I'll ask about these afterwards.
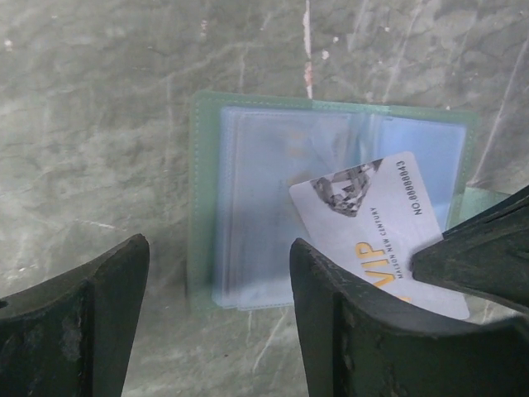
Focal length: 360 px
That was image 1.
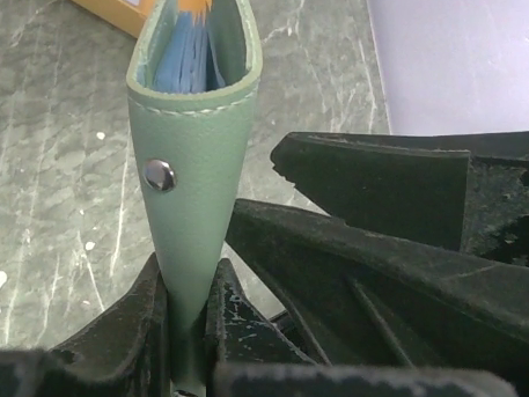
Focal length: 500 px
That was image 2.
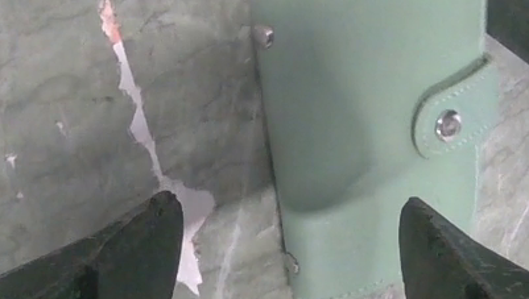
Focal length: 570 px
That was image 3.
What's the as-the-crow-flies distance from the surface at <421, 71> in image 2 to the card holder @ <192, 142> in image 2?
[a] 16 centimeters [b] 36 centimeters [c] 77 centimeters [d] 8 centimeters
c
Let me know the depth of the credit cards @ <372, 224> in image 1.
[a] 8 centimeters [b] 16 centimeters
b
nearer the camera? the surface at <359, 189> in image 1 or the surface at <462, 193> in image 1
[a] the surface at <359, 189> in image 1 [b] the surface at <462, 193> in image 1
a
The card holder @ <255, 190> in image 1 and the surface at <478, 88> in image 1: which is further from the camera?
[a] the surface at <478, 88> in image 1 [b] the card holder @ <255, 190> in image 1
a
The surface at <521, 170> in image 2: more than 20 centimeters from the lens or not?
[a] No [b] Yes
a
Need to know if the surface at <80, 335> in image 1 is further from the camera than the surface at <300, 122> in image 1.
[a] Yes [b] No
b
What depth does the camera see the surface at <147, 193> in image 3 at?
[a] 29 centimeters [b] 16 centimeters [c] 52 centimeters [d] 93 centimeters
b
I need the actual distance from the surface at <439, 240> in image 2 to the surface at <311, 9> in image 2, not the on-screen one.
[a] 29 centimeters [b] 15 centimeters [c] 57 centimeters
c
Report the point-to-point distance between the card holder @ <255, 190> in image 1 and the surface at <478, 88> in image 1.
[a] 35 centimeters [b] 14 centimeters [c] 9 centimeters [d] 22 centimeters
b
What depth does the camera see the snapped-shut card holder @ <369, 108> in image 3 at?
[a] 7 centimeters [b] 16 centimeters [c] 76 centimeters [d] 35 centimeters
b
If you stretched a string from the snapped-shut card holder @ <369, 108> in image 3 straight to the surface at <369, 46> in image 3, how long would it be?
2 centimeters
